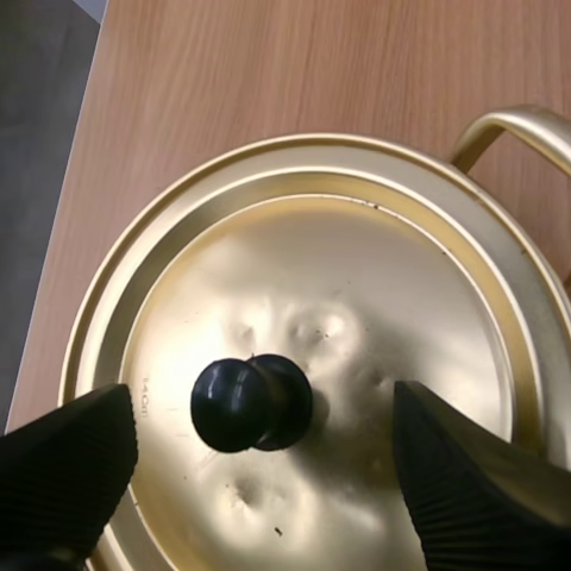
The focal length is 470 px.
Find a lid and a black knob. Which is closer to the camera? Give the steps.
Lid: pixel (347, 256), depth: about 14.7 cm
Black knob: pixel (252, 403), depth: about 11.3 cm
Comparison: 11.3 < 14.7
Closer: black knob
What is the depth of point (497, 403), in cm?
12.4
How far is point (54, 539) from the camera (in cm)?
8.4
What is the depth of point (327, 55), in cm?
24.9
